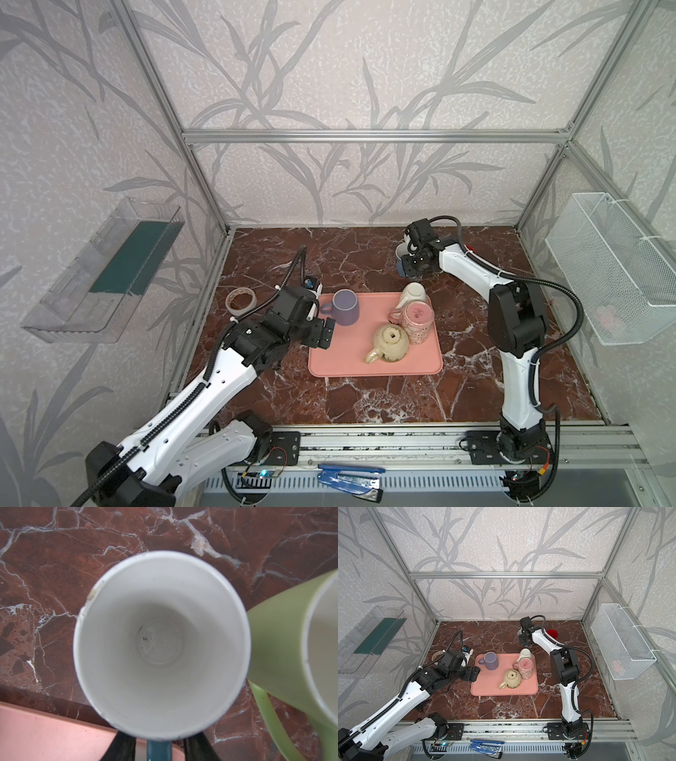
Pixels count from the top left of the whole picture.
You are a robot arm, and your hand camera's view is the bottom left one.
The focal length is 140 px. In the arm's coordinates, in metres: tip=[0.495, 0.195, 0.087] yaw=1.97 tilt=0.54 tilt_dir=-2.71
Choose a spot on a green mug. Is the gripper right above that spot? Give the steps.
Green mug: pixel (278, 650)
Going straight down, the gripper lands at: (156, 716)
Gap right in the picture ≈ 0.069 m
Gap up in the picture ≈ 0.042 m
Picture right, in the arm's axes = (cos(yaw), sin(yaw)) = (cos(1.97), sin(1.97)) = (-0.389, 0.921)
Picture up, in the arm's axes = (-sin(yaw), cos(yaw)) = (-0.921, -0.389)
Move = gap right × picture right + gap up × picture up = 0.069 × (-0.389, 0.921) + 0.042 × (-0.921, -0.389) = (-0.066, 0.047) m
New position = tip + move = (0.495, 0.195) + (-0.066, 0.047) = (0.429, 0.242) m
Distance to move = √((-0.066)² + 0.047²) = 0.081 m
Lined up (within 0.02 m)? 0.081 ≥ 0.02, so no
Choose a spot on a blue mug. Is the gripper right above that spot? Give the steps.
Blue mug: pixel (161, 643)
Going straight down, the gripper lands at: (156, 716)
Gap right in the picture ≈ 0.005 m
Gap up in the picture ≈ 0.047 m
Picture right, in the arm's axes = (cos(yaw), sin(yaw)) = (cos(1.97), sin(1.97)) = (-0.389, 0.921)
Picture up, in the arm's axes = (-sin(yaw), cos(yaw)) = (-0.921, -0.389)
Move = gap right × picture right + gap up × picture up = 0.005 × (-0.389, 0.921) + 0.047 × (-0.921, -0.389) = (-0.045, -0.014) m
New position = tip + move = (0.495, 0.195) + (-0.045, -0.014) = (0.450, 0.181) m
Distance to move = √((-0.045)² + (-0.014)²) = 0.047 m
Lined up (within 0.02 m)? 0.047 ≥ 0.02, so no
